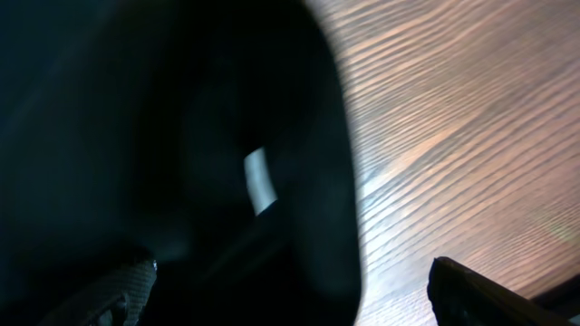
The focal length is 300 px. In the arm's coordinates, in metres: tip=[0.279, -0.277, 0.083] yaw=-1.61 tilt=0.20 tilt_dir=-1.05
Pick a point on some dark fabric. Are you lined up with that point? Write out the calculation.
Dark fabric: at (184, 82)
Spot straight below the gripper: (265, 168)
Offset right in the image ≈ -0.041 m
Offset up in the image ≈ 0.051 m
Image right, in the arm's axes = (cos(yaw), sin(yaw)) = (cos(-1.61), sin(-1.61)) = (-0.039, -0.999)
Image up, in the arm's axes = (-sin(yaw), cos(yaw)) = (0.999, -0.039)
Move = offset right * image right + offset up * image up = -0.041 * (-0.039, -0.999) + 0.051 * (0.999, -0.039) = (0.053, 0.039) m
Target = tip + move = (0.279, -0.277) + (0.053, 0.039) = (0.332, -0.238) m
Distance to move = sqrt(0.053^2 + 0.039^2) = 0.066 m
Lined up (within 0.02 m)? 0.066 >= 0.02, so no
